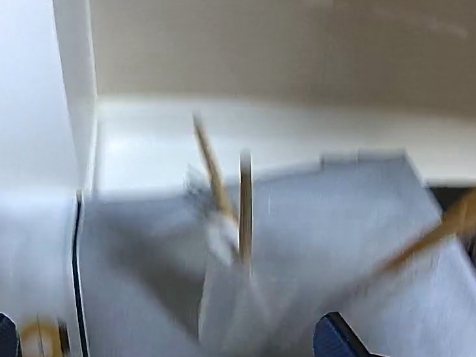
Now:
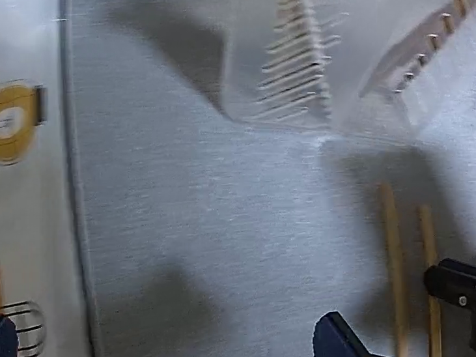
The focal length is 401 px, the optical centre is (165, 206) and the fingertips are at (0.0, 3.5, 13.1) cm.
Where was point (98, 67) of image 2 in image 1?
[105, 304]
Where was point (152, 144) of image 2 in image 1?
out of view
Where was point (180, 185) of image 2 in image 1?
out of view
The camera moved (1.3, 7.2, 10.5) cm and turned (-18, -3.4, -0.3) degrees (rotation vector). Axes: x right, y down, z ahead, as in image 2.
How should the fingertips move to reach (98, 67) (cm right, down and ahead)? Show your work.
Same point in image 1: (105, 304)
Lens distortion: too large to triangulate
Depth by eye ~ 26.5 cm
Right of the camera ~ -4.7 cm
Down from the camera ~ -9.7 cm
From the fingertips = (right, down, depth) - fingertips = (-4.7, -9.7, 26.5) - (0.0, 3.5, 13.1) = (-4.7, -13.2, 13.4) cm
Would closing now pinch that exact spot? no
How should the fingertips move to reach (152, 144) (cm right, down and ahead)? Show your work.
Same point in image 1: out of view, so can't triangulate
Depth by eye ~ 24.1 cm
Right of the camera = (x - centre x) * depth / focal length = (152 - 165) * 24.1 / 401 = -0.8 cm
Down from the camera = (y - centre y) * depth / focal length = (144 - 206) * 24.1 / 401 = -3.7 cm
From the fingertips = (right, down, depth) - fingertips = (-0.8, -3.7, 24.1) - (0.0, 3.5, 13.1) = (-0.8, -7.2, 11.0) cm
Would closing now pinch that exact spot? no
